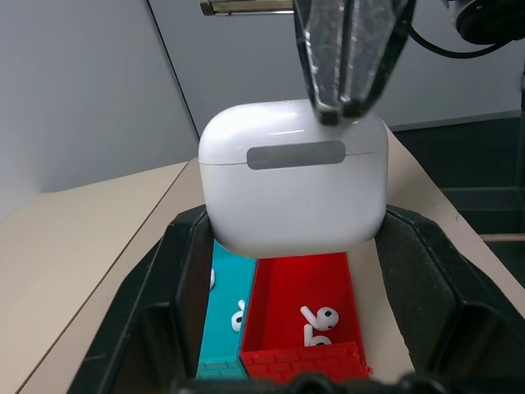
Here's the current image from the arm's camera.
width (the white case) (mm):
48
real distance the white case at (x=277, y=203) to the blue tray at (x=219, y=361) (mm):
158
